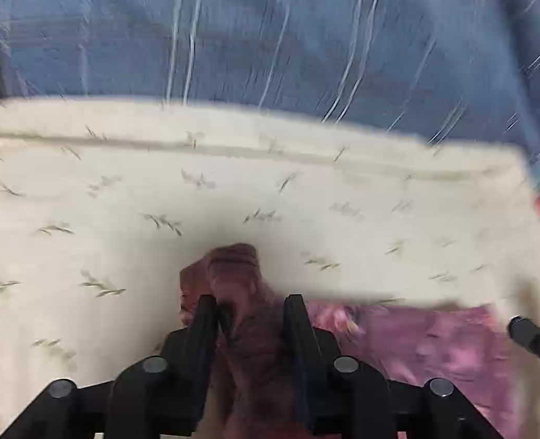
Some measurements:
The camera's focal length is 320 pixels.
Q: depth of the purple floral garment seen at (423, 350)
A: About 182mm
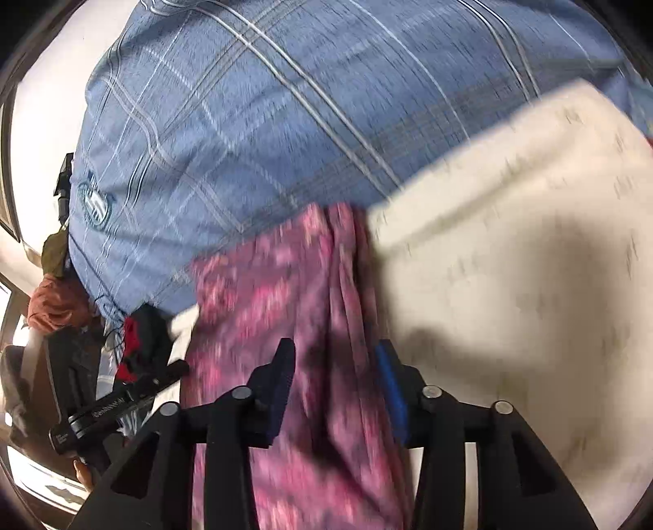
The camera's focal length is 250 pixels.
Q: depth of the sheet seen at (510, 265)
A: About 108mm
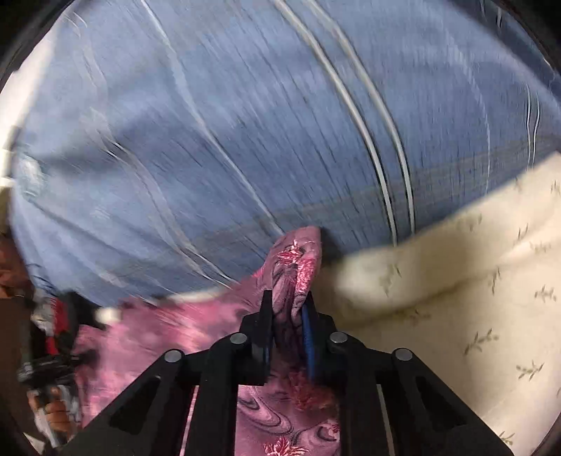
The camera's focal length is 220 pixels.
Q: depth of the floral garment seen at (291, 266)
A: About 118mm
